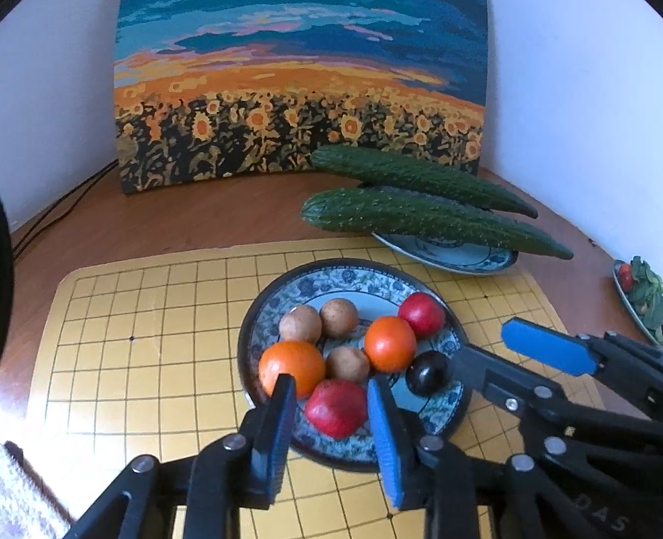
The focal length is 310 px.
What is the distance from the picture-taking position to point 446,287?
24.9 centimetres

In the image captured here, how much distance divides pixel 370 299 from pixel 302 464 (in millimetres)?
124

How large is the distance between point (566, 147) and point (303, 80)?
0.424 m

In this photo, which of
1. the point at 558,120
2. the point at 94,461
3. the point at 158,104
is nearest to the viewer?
the point at 94,461

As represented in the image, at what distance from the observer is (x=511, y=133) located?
1.397 feet

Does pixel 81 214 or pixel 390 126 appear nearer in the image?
pixel 81 214

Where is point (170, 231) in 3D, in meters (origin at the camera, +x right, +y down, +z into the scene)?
(-0.151, -0.039, 0.259)

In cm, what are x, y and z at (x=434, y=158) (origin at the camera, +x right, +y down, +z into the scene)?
(14.5, -16.0, 39.8)

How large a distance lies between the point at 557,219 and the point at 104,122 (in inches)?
27.71

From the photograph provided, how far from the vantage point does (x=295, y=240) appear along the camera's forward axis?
0.264 metres

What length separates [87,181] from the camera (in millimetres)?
292

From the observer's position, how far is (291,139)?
1.094 ft

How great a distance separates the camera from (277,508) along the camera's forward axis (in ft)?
0.392

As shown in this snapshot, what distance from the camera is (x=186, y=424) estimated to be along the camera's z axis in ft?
0.472

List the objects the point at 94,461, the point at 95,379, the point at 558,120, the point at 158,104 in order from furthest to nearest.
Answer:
1. the point at 558,120
2. the point at 158,104
3. the point at 95,379
4. the point at 94,461

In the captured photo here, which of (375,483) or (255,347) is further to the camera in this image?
(255,347)

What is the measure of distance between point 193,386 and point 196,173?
24.8 cm

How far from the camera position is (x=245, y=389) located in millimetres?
149

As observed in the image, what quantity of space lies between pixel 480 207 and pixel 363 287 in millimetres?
189

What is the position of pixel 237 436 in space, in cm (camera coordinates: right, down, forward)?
(-2.8, 4.8, 7.6)

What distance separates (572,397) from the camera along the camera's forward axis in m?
0.183

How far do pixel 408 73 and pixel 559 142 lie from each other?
11.15 inches

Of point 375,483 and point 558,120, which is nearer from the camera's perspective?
point 375,483
